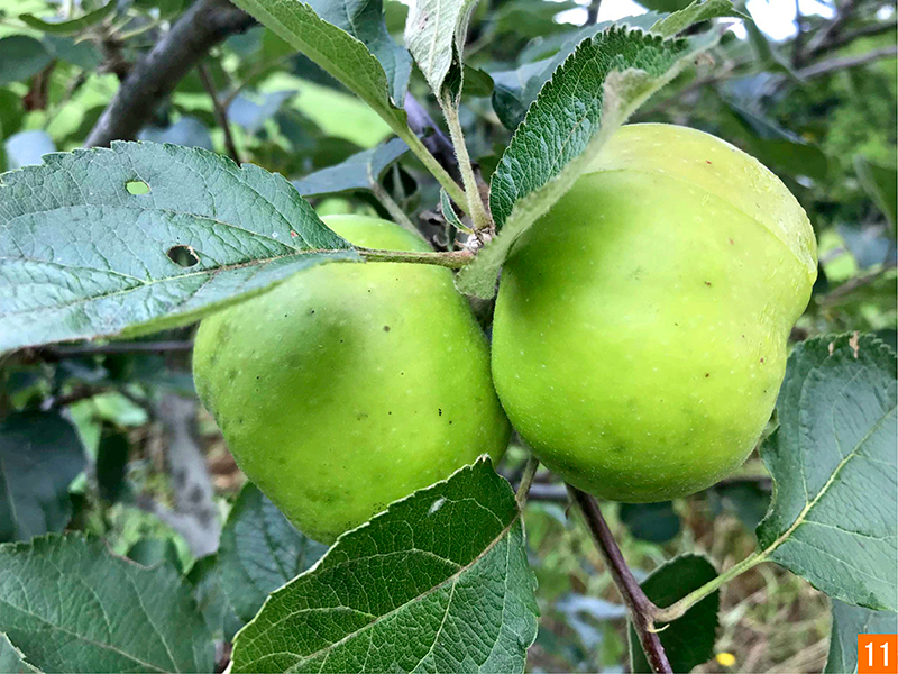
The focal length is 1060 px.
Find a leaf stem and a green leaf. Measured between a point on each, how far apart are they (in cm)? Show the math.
Leaf stem: at (465, 169), depth ≈ 24.2 cm
Green leaf: at (570, 133), depth ≈ 22.2 cm
Difference across the image ≈ 2.2 cm
Depth difference = 24.2 - 22.2 = 2.0 cm
Distance = sqrt(difference across the image^2 + depth difference^2) = sqrt(2.2^2 + 2.0^2) = 3.0 cm
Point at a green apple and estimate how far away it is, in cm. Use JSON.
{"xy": [651, 316], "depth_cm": 21.8}
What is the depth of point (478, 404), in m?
0.25
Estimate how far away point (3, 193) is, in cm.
21.6
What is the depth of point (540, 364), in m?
0.23
